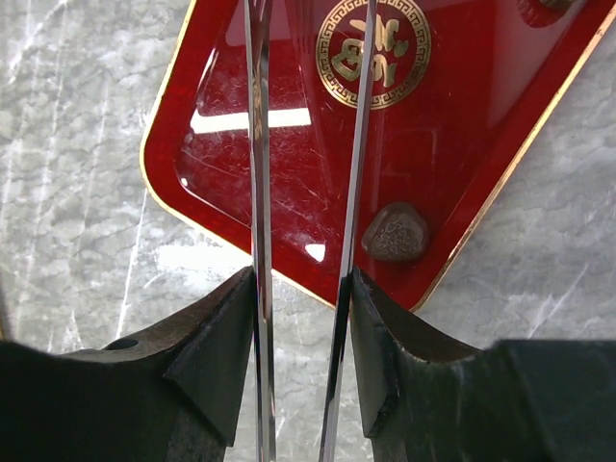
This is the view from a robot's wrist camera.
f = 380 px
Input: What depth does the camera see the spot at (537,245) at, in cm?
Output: ~18.5 cm
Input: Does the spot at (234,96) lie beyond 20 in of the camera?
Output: no
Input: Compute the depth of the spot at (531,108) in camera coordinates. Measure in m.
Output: ~0.164 m
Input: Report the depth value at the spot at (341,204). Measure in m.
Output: ~0.201 m
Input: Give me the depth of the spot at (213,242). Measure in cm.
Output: ~22.6 cm
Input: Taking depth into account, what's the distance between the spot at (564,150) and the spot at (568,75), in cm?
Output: ~3.7 cm
